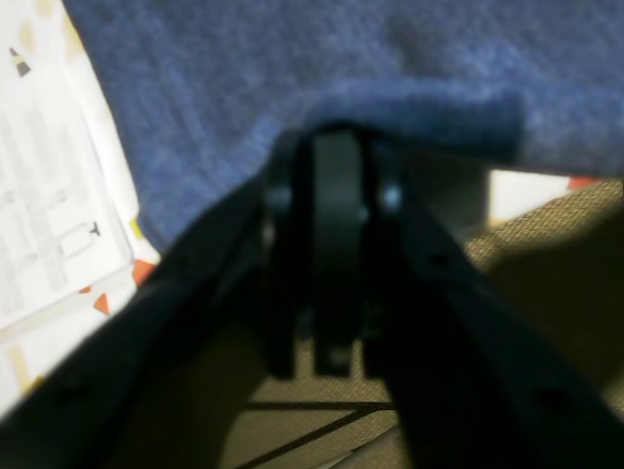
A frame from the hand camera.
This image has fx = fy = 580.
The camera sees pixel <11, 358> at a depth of 20 centimeters.
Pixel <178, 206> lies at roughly 15 centimeters from the camera.
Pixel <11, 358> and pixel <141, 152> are 9 centimeters apart.
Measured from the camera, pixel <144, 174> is 15 centimeters away.
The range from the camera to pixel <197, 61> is 15 centimeters.
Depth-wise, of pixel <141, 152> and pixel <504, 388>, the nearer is pixel <504, 388>.
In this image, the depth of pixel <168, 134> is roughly 15 centimeters.
